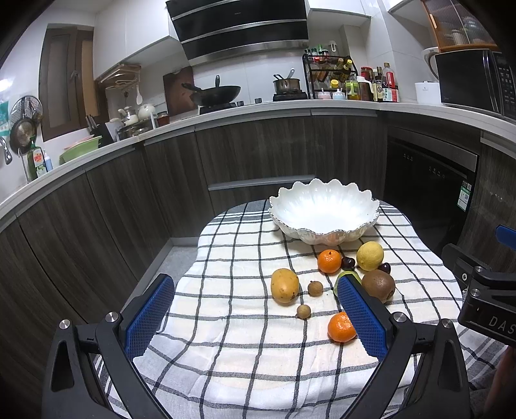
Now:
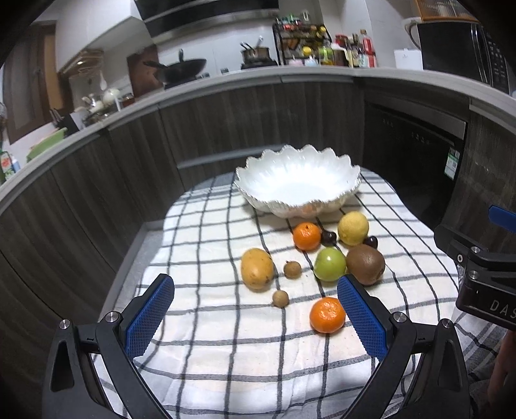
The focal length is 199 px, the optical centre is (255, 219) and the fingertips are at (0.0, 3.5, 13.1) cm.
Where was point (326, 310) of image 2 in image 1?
[342, 322]
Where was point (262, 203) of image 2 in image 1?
[292, 230]
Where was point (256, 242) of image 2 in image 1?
[285, 264]
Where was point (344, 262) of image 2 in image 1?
[360, 284]
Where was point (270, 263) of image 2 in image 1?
[297, 282]
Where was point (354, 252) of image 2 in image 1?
[369, 275]
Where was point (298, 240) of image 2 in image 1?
[321, 264]
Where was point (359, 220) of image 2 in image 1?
[376, 249]
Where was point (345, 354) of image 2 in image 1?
[355, 361]
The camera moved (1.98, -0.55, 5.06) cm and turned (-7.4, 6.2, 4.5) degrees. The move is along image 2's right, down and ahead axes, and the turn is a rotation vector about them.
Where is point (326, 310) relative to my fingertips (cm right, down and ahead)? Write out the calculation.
In image 1: (342, 322)
Lens distortion: too large to triangulate
Depth ≈ 20.3 cm
Right of the camera ≈ 8.2 cm
Down from the camera ≈ 10.7 cm
From the fingertips = (right, down, depth) - fingertips = (8.2, 10.7, 20.3) - (0.0, 3.5, 13.1) = (8.2, 7.2, 7.2) cm
Would the fingertips close on that exact spot? no
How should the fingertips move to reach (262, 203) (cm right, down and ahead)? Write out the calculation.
In image 1: (292, 230)
Lens distortion: small
Without the rotation = (292, 230) rotated by (7.4, -6.2, -4.5) degrees = (270, 202)
Disparity in x = 270 - 262 = 8 px, too small to triangulate
Depth ≈ 36.1 cm
Right of the camera = (x - centre x) * depth / focal length = (262 - 255) * 36.1 / 199 = 1.3 cm
Down from the camera = (y - centre y) * depth / focal length = (203 - 219) * 36.1 / 199 = -2.9 cm
From the fingertips = (right, down, depth) - fingertips = (1.3, -2.9, 36.1) - (0.0, 3.5, 13.1) = (1.3, -6.4, 23.0) cm
Would the fingertips close on that exact spot? no
